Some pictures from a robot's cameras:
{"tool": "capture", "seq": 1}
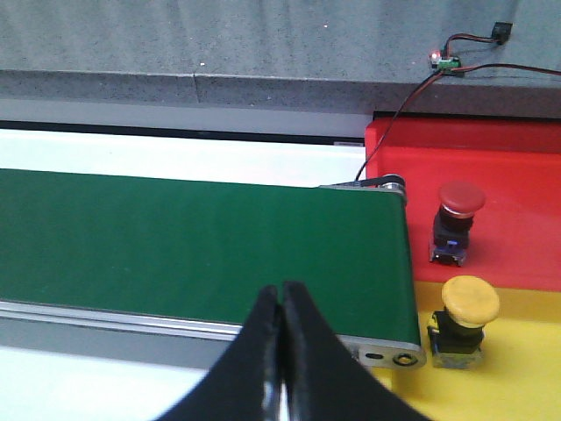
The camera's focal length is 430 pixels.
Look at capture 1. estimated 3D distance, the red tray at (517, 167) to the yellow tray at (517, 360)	258 millimetres
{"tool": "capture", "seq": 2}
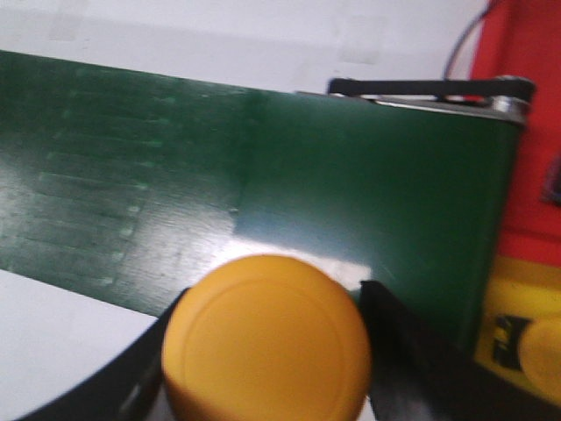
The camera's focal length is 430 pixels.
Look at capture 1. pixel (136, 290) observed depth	324 millimetres
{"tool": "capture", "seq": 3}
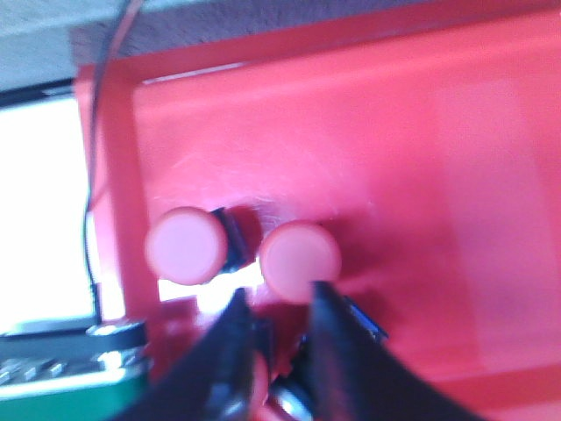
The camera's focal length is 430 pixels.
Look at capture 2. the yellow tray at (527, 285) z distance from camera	270 millimetres
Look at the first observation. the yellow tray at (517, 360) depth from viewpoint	343 millimetres
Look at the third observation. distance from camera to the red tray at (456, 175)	271 millimetres
